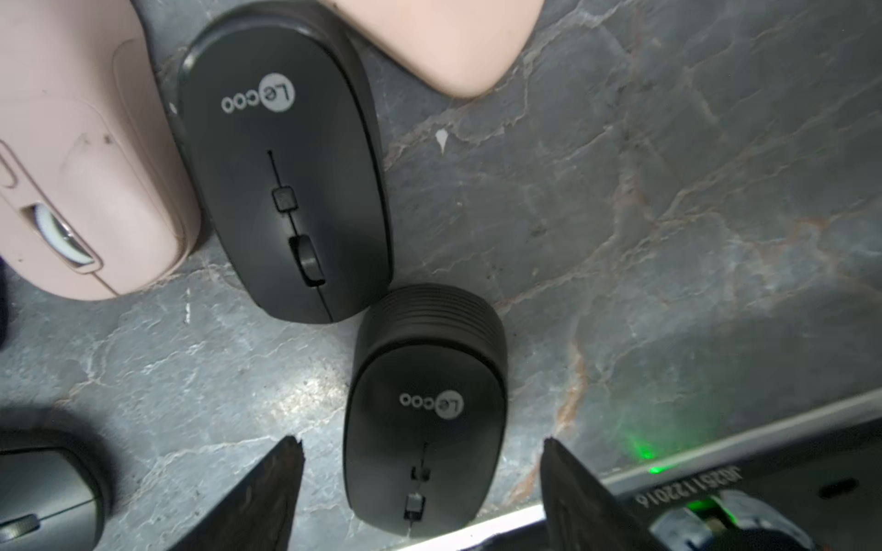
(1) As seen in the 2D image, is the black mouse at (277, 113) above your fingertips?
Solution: Yes.
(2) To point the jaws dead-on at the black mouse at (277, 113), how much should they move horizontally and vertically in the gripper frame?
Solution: 4.2 cm left and 8.7 cm up.
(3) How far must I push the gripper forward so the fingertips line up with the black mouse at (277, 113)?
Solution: Approx. 3.4 cm.
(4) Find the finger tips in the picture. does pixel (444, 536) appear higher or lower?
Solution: Lower.
